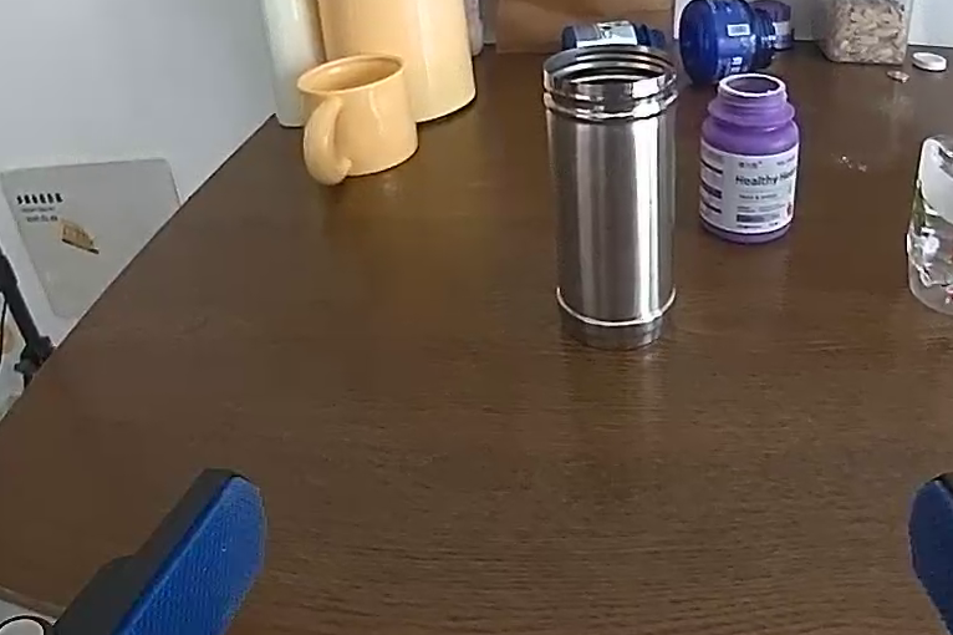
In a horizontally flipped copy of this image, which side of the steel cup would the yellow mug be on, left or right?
right
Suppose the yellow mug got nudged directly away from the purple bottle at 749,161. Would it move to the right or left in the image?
left
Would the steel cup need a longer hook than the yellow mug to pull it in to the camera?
no
